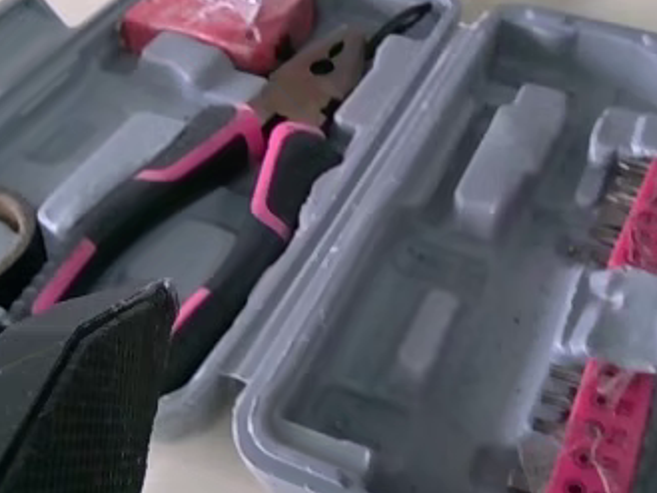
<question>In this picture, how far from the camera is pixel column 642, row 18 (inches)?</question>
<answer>12.1 inches from the camera.</answer>
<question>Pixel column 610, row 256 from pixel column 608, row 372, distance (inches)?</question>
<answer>Roughly 1.6 inches in a straight line.</answer>
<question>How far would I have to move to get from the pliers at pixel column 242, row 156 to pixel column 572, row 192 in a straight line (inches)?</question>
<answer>~4.0 inches</answer>
